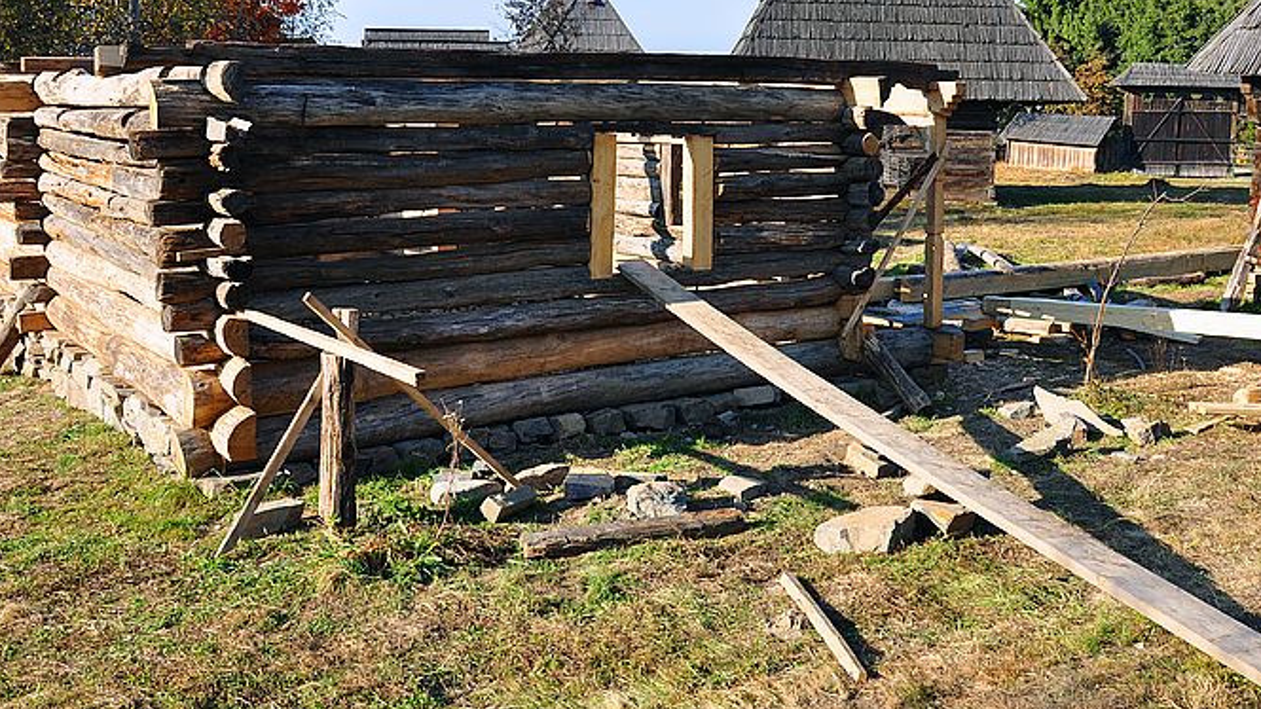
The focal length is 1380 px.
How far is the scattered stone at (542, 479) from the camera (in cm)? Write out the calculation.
Endpoints: (516, 478), (570, 470)
Actual size ≈ 29.8 cm
Size in the image = √((570 - 516)² + (478 - 470)²) = 55 px
Depth = focal length × actual size / size in the image = 1380 × 29.8 / 55 = 747.7 cm
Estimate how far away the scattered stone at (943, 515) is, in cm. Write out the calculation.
Endpoints: (909, 504), (977, 520)
Actual size ≈ 35.5 cm
Size in the image = √((977 - 909)² + (520 - 504)²) = 70 px
Depth = focal length × actual size / size in the image = 1380 × 35.5 / 70 = 699.9 cm
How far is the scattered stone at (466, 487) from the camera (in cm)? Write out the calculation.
Endpoints: (432, 482), (501, 490)
Actual size ≈ 36.9 cm
Size in the image = √((501 - 432)² + (490 - 482)²) = 69 px
Depth = focal length × actual size / size in the image = 1380 × 36.9 / 69 = 738.0 cm
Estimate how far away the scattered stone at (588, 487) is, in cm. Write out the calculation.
Endpoints: (562, 485), (615, 485)
Actual size ≈ 28.8 cm
Size in the image = 615 - 562 = 53 px
Depth = focal length × actual size / size in the image = 1380 × 28.8 / 53 = 749.9 cm
